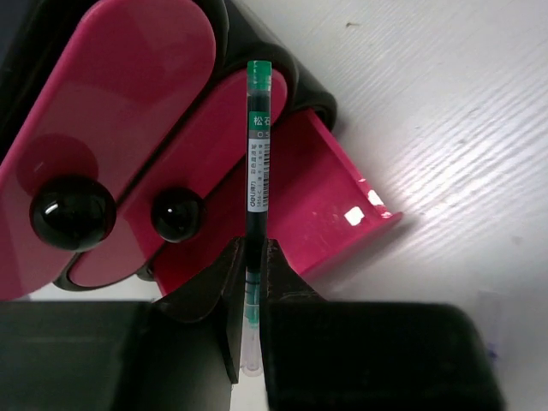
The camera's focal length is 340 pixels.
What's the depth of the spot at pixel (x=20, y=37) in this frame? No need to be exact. about 10 centimeters
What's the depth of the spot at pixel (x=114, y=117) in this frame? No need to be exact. about 13 centimeters
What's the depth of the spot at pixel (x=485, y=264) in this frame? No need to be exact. about 19 centimeters
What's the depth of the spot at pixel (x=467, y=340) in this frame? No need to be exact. about 3 centimeters
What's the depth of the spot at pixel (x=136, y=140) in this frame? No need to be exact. about 14 centimeters
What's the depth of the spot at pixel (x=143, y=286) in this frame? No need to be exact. about 34 centimeters
